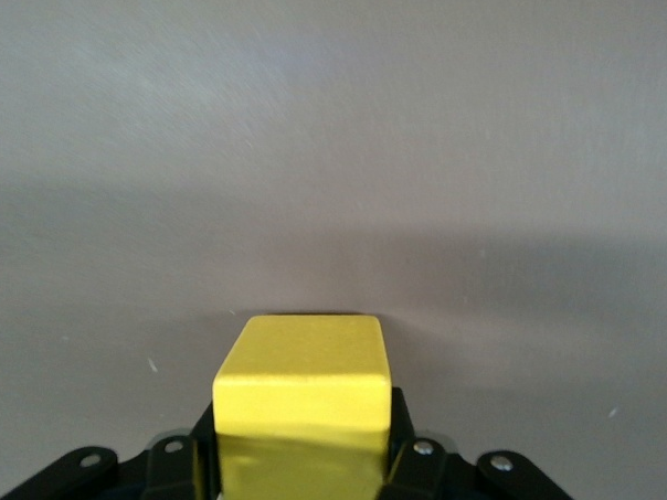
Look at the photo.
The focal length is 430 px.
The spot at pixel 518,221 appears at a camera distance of 6 inches.
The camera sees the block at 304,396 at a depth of 5 inches.
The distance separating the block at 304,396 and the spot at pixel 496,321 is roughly 4 inches.
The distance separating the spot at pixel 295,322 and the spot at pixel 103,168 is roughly 4 inches.
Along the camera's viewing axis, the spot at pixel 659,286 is 6 inches out.
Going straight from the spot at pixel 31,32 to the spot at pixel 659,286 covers 10 inches.
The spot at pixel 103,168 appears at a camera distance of 7 inches.
